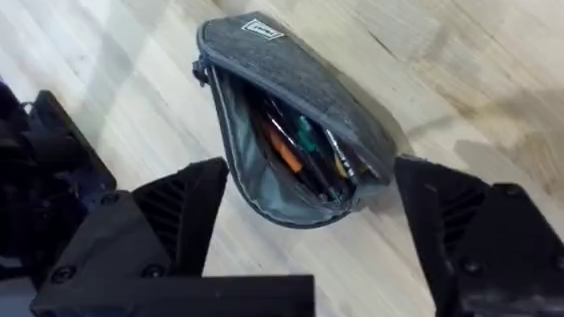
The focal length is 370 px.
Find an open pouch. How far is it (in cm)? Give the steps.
Pixel: (295, 129)
Edge pixels: (195, 38), (355, 206)
Apparent size = sqrt((355 - 195)^2 + (206 - 38)^2) = 232 px
Actual size: about 20.6 cm
Depth = focal length * actual size / apparent size = 370 * 20.6 / 232 = 32.9 cm
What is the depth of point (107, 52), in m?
0.504
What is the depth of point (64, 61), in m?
0.546
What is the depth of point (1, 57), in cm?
61.4
